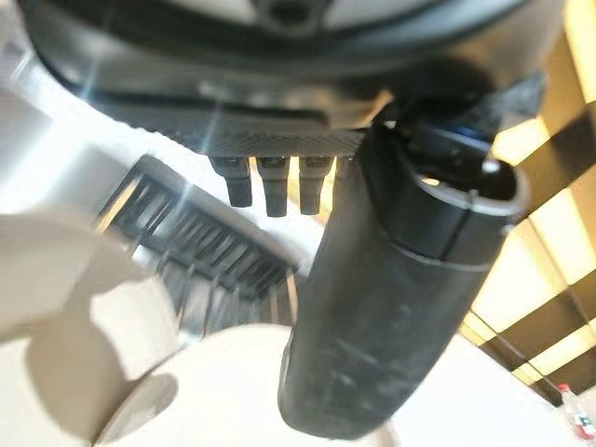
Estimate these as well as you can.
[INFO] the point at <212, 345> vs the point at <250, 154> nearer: The point at <250, 154>.
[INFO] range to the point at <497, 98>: 47 millimeters.
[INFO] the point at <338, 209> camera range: 59 millimeters.
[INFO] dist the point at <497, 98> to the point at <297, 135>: 40 millimeters.
